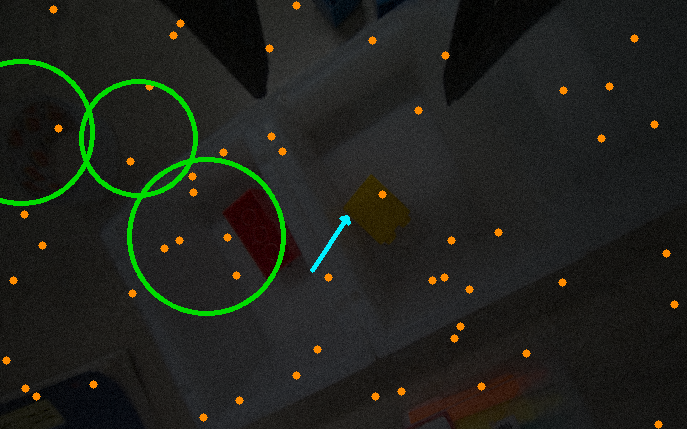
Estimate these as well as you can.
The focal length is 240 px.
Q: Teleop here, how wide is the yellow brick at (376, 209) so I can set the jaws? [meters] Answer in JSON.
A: {"estimate_m": 0.038}
